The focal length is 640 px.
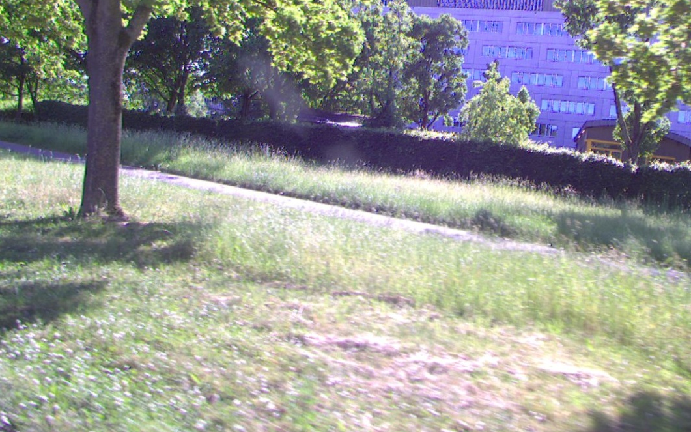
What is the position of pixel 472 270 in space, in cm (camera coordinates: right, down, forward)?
(128, 53, 640)

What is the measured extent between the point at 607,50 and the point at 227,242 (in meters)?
5.11

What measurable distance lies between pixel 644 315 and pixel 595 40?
3.38m

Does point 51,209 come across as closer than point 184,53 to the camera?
Yes

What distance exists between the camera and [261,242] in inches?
297

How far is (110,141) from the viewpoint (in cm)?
931

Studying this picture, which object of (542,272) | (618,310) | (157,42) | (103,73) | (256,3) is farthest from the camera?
(157,42)

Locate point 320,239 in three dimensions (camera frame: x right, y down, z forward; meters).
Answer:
(-0.28, 0.26, 7.56)

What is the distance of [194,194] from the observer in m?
14.3

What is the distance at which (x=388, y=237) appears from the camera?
7.58 m

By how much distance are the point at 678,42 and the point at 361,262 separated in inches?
180

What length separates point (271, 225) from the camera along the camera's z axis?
695cm

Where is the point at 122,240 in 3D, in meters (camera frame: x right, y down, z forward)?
(-2.55, 0.26, 7.85)

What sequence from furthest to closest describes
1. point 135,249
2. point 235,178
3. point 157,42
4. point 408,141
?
point 157,42 > point 408,141 > point 235,178 > point 135,249

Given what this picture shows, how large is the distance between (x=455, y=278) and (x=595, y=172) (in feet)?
78.2

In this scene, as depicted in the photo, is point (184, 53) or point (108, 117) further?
point (184, 53)

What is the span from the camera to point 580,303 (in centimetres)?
620

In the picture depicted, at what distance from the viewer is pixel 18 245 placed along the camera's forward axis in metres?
7.01

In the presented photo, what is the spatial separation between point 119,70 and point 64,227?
7.34ft

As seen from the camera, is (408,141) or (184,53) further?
(184,53)

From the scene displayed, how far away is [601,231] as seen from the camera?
13.3 meters

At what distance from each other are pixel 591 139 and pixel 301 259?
41.3 metres

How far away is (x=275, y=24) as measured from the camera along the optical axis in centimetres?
1115
